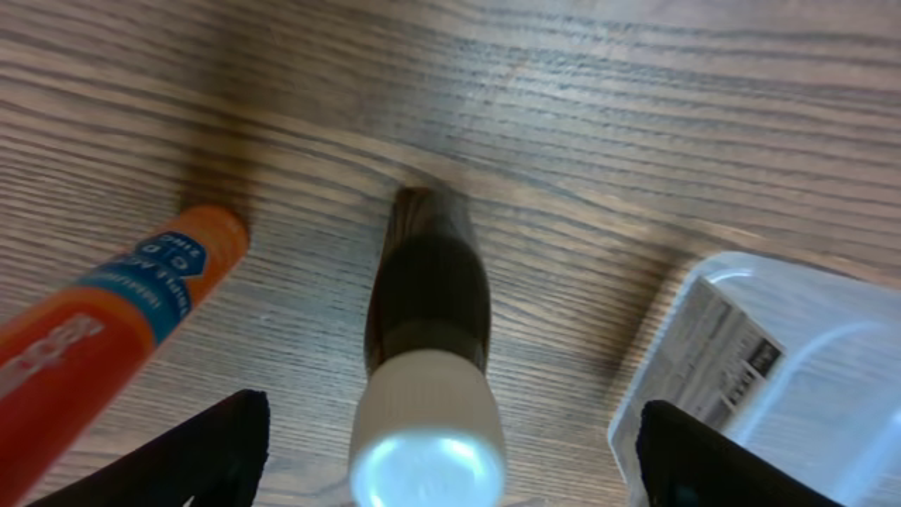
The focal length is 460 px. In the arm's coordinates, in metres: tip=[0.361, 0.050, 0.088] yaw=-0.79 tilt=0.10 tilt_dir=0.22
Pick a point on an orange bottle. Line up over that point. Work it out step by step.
Orange bottle: at (79, 342)
Where the gripper would land: (447, 416)
Gap right in the image ≈ -0.081 m
Gap up in the image ≈ 0.011 m
Image right, in the arm's axes = (cos(yaw), sin(yaw)) = (cos(-0.79), sin(-0.79)) = (0.704, -0.710)
Image up, in the arm's axes = (-sin(yaw), cos(yaw)) = (0.710, 0.704)
Move = gap right × image right + gap up × image up = -0.081 × (0.704, -0.710) + 0.011 × (0.710, 0.704) = (-0.049, 0.065) m
Goal = tip + move = (0.361, 0.050) + (-0.049, 0.065) = (0.312, 0.115) m
Distance to move = √((-0.049)² + 0.065²) = 0.081 m
Lined up to begin with (within 0.02 m)? 0.081 ≥ 0.02, so no
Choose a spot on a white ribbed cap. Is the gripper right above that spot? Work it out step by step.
White ribbed cap: at (427, 442)
Where the gripper would land: (447, 416)
Gap right in the image ≈ -0.004 m
Gap up in the image ≈ 0.009 m (measured in the arm's xy plane; from this camera angle, the point appears below the landing spot)
Image right, in the arm's axes = (cos(yaw), sin(yaw)) = (cos(-0.79), sin(-0.79)) = (0.704, -0.710)
Image up, in the arm's axes = (-sin(yaw), cos(yaw)) = (0.710, 0.704)
Move = gap right × image right + gap up × image up = -0.004 × (0.704, -0.710) + 0.009 × (0.710, 0.704) = (0.004, 0.009) m
Goal = tip + move = (0.361, 0.050) + (0.004, 0.009) = (0.365, 0.059) m
Distance to move = √(0.004² + 0.009²) = 0.010 m
Lined up (within 0.02 m)? 0.010 < 0.02, so yes
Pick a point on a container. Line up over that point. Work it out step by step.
Container: at (775, 354)
Where the gripper would land: (447, 416)
Gap right in the image ≈ 0.098 m
Gap up in the image ≈ -0.008 m (measured in the arm's xy plane; from this camera angle, the point appears above the landing spot)
Image right, in the arm's axes = (cos(yaw), sin(yaw)) = (cos(-0.79), sin(-0.79)) = (0.704, -0.710)
Image up, in the arm's axes = (-sin(yaw), cos(yaw)) = (0.710, 0.704)
Move = gap right × image right + gap up × image up = 0.098 × (0.704, -0.710) + (-0.008) × (0.710, 0.704) = (0.063, -0.075) m
Goal = tip + move = (0.361, 0.050) + (0.063, -0.075) = (0.424, -0.025) m
Distance to move = √(0.063² + (-0.075)²) = 0.098 m
Lined up to begin with (within 0.02 m)? 0.098 ≥ 0.02, so no
